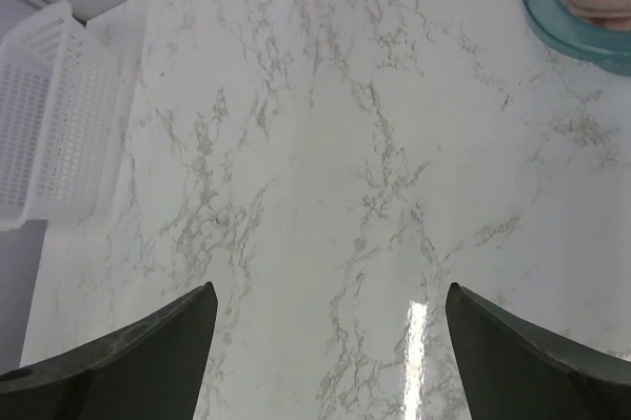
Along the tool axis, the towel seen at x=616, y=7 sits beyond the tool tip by 18 centimeters.
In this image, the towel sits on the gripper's right.
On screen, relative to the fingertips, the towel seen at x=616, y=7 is higher.
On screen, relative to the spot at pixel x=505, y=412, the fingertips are higher.
